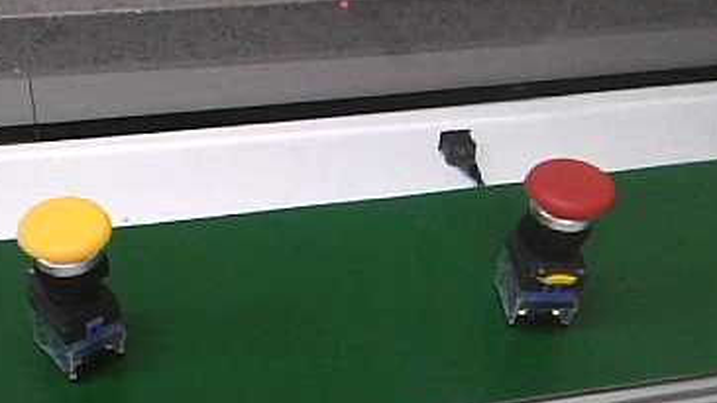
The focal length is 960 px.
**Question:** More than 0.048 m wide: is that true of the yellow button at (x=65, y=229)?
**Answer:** Nope.

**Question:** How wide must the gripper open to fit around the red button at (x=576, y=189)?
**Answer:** 0.038 m.

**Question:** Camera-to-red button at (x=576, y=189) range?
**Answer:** 0.415 m.

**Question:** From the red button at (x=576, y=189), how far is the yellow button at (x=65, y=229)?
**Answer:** 0.217 m.

